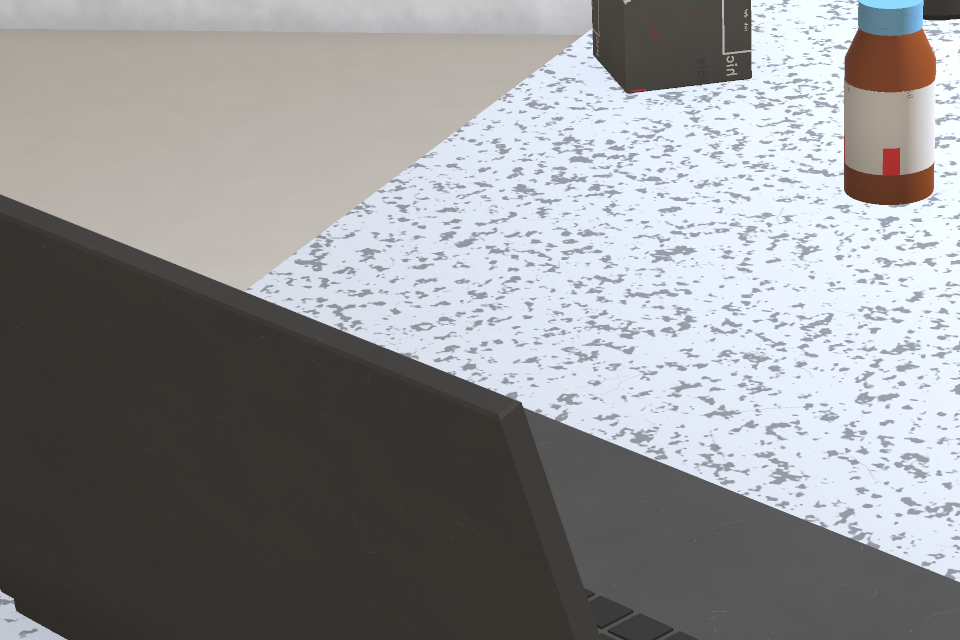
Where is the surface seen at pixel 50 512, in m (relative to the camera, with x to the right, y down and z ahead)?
(-0.144, 0.065, 1.029)

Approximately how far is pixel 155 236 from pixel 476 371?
7.025 feet

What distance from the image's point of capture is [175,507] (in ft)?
3.114

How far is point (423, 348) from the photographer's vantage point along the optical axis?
1316 mm

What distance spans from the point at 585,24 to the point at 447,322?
2671 millimetres

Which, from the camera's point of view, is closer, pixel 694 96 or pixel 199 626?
pixel 199 626

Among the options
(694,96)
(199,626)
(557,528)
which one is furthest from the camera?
(694,96)

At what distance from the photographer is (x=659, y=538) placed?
1120 millimetres

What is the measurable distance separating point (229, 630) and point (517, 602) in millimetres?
184

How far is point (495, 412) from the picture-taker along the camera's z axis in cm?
76.7

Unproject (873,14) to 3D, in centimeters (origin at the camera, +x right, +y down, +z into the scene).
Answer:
(18.2, -14.1, 141.7)

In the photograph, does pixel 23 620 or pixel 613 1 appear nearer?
pixel 23 620

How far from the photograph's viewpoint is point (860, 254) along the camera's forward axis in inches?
54.77

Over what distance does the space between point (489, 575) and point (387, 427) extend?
0.162 ft

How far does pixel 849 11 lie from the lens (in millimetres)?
1717

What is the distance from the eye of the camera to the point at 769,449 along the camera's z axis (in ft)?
3.974

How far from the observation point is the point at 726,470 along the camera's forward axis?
119.6 cm

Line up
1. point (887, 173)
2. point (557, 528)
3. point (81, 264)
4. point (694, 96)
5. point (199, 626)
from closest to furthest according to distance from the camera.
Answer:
1. point (557, 528)
2. point (81, 264)
3. point (199, 626)
4. point (887, 173)
5. point (694, 96)

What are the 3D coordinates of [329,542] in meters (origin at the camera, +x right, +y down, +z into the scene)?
(-0.043, 0.064, 0.883)

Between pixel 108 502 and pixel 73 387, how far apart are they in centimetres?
5.3

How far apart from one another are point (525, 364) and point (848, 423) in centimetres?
14.6

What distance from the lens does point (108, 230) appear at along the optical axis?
342.2 cm
